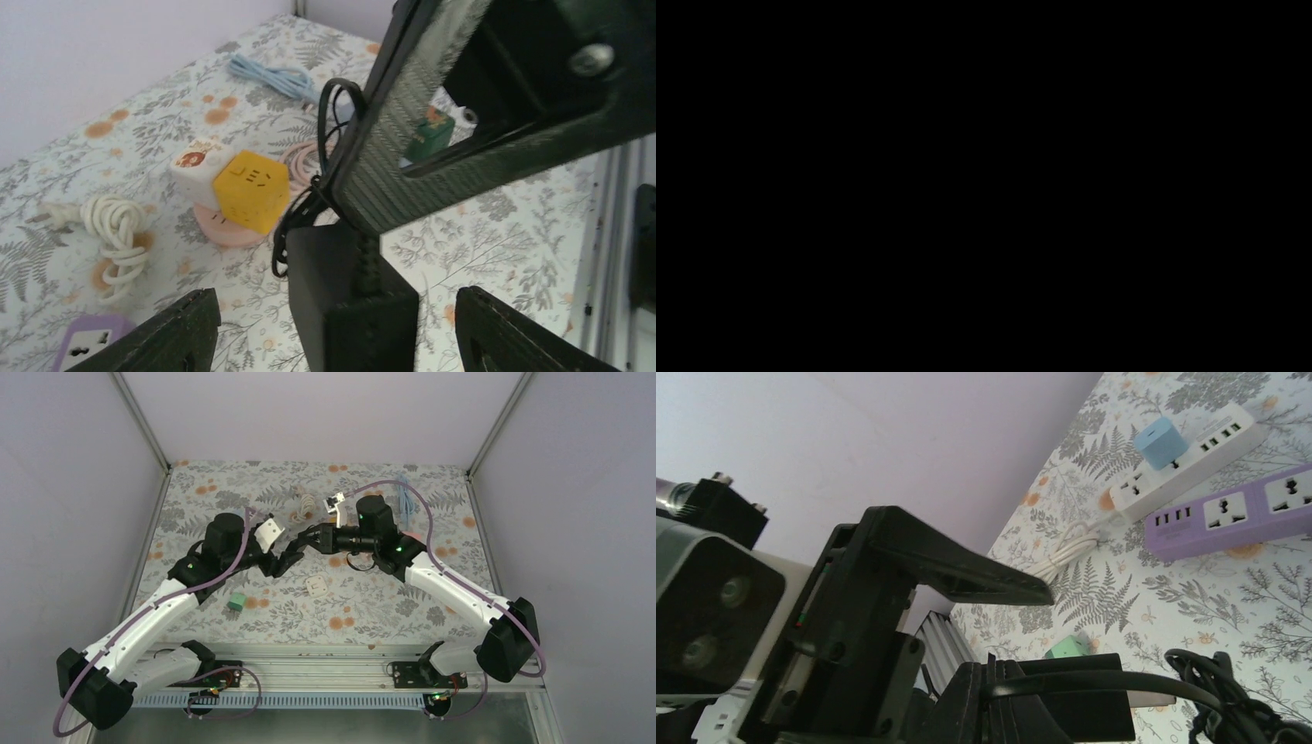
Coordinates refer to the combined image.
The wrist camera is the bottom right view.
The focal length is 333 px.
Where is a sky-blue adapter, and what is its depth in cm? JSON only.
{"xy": [1160, 438], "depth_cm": 36.2}
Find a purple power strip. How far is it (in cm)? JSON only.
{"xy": [1243, 515], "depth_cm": 30.2}
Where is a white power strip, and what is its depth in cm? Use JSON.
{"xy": [1190, 453], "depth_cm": 37.1}
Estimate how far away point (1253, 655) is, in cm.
27.9
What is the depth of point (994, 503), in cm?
69.6
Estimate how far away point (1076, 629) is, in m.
0.431
